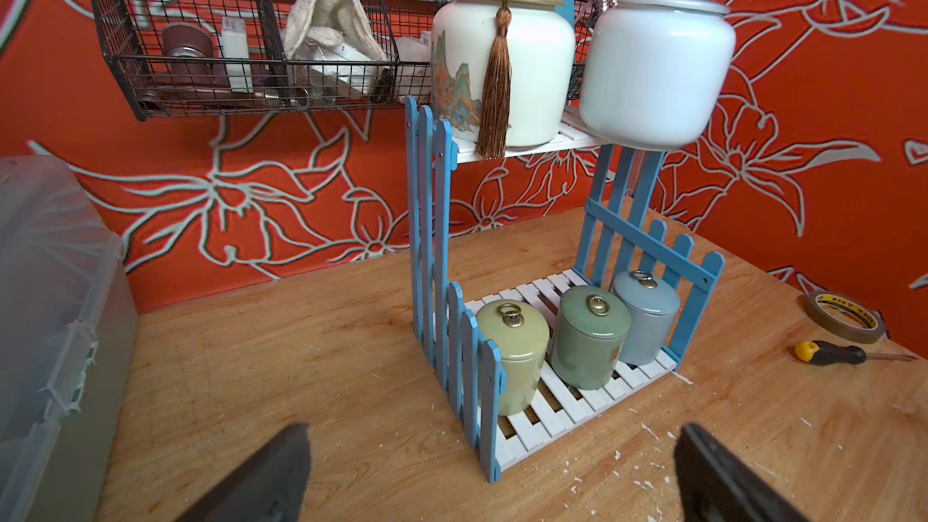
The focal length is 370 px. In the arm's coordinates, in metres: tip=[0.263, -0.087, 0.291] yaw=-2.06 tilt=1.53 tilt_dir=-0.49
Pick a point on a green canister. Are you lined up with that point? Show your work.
Green canister: pixel (593, 325)
Where the gripper would land if lowered vertically: below the image
Gap right in the image ~ 0.126 m
Gap up in the image ~ 0.240 m
Image right, in the arm's axes = (cos(yaw), sin(yaw)) = (cos(-2.06), sin(-2.06)) = (-0.470, -0.883)
Image up, in the arm's axes = (-sin(yaw), cos(yaw)) = (0.883, -0.470)
Move = gap right * image right + gap up * image up = 0.126 * (-0.470, -0.883) + 0.240 * (0.883, -0.470) = (0.153, -0.224) m
Goal = tip + move = (0.263, -0.087) + (0.153, -0.224) = (0.416, -0.311) m
Distance to move = sqrt(0.153**2 + (-0.224)**2) = 0.271 m
Lined up (within 0.02 m)? 0.271 >= 0.02, so no
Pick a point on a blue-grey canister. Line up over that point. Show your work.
Blue-grey canister: pixel (648, 295)
Where the gripper would land if lowered vertically: below the image
Gap right in the image ~ 0.202 m
Gap up in the image ~ 0.288 m
Image right, in the arm's axes = (cos(yaw), sin(yaw)) = (cos(-2.06), sin(-2.06)) = (-0.470, -0.883)
Image up, in the arm's axes = (-sin(yaw), cos(yaw)) = (0.883, -0.470)
Move = gap right * image right + gap up * image up = 0.202 * (-0.470, -0.883) + 0.288 * (0.883, -0.470) = (0.159, -0.314) m
Goal = tip + move = (0.263, -0.087) + (0.159, -0.314) = (0.422, -0.401) m
Distance to move = sqrt(0.159**2 + (-0.314)**2) = 0.352 m
Lined up before moving (within 0.02 m)? 0.352 >= 0.02, so no
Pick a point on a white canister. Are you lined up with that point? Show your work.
White canister: pixel (663, 40)
Where the gripper would land if lowered vertically: below the image
Gap right in the image ~ 0.128 m
Gap up in the image ~ 0.259 m
Image right, in the arm's axes = (cos(yaw), sin(yaw)) = (cos(-2.06), sin(-2.06)) = (-0.470, -0.883)
Image up, in the arm's axes = (-sin(yaw), cos(yaw)) = (0.883, -0.470)
Move = gap right * image right + gap up * image up = 0.128 * (-0.470, -0.883) + 0.259 * (0.883, -0.470) = (0.169, -0.235) m
Goal = tip + move = (0.263, -0.087) + (0.169, -0.235) = (0.432, -0.322) m
Distance to move = sqrt(0.169**2 + (-0.235)**2) = 0.289 m
Lined up (within 0.02 m)? 0.289 >= 0.02, so no
